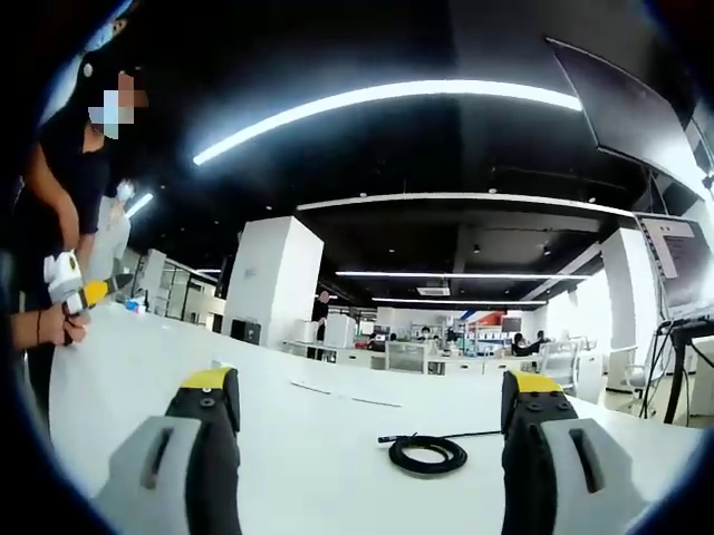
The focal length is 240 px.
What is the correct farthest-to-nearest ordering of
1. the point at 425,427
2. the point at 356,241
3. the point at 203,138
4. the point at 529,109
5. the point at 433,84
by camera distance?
the point at 356,241
the point at 203,138
the point at 529,109
the point at 433,84
the point at 425,427

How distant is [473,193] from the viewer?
2544 millimetres

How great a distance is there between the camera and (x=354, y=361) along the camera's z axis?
2.432 metres

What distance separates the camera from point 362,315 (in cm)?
557.2

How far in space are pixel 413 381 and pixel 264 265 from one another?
2.968m

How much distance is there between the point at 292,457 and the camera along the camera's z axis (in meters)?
0.185

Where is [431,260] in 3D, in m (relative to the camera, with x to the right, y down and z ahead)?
(1.300, -0.271, 4.939)

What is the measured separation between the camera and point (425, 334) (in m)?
5.357

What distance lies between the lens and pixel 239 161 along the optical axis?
2.577 metres

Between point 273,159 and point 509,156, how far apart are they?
293.3cm

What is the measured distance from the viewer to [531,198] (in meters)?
2.343

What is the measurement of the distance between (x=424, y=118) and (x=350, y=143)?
891mm

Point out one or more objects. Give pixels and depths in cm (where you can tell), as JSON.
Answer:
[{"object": "white desk", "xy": [312, 446], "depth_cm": 22.4}, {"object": "black coiled Type-C cable", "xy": [426, 453]}]

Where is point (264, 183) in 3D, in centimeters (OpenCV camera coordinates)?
(-153.7, -130.8, 302.2)

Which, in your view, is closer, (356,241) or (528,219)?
(528,219)

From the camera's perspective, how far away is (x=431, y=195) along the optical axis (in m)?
2.787

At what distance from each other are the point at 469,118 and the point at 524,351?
2.908 metres

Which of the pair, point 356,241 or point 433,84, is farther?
point 356,241
